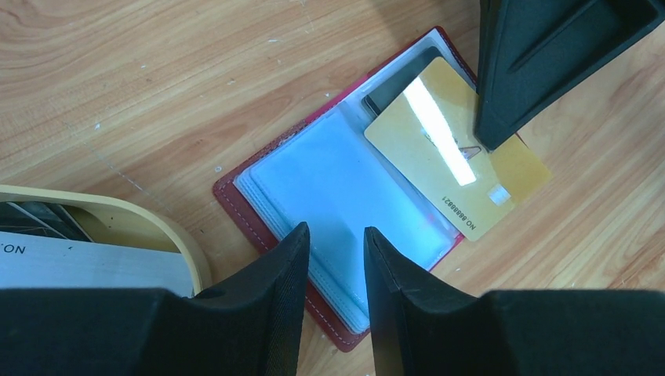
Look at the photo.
(1) Answer this for the image: the greyish-white card located at (x=86, y=262) closer to the camera than the card holder located at (x=337, y=189)? Answer yes or no.
Solution: yes
(2) Answer this for the image: point (x=168, y=262) closer to the camera than the gold card located at (x=439, y=150)? Answer yes or no.
Solution: yes
(3) How much is the distance from the card holder located at (x=337, y=189) to the greyish-white card located at (x=86, y=262)? No need to be exact.
Solution: Somewhere around 11 cm.
(4) Estimate the distance that separates point (x=293, y=148) and the gold card located at (x=439, y=150). No need to be exact.
Solution: Around 7 cm.
(5) From the camera, how far is point (x=101, y=106)? No need to be exact.
Solution: Somewhere near 16 cm.
(6) What's the depth to point (x=194, y=48)? No need to be exact.
Solution: 17 cm from the camera.
(7) Check whether the distance from the camera to point (x=350, y=162) is below 10 cm. Answer yes or no.
Solution: no
(8) What distance is point (x=201, y=245) from the camera at? No need to be exact.
Solution: The depth is 16 cm.
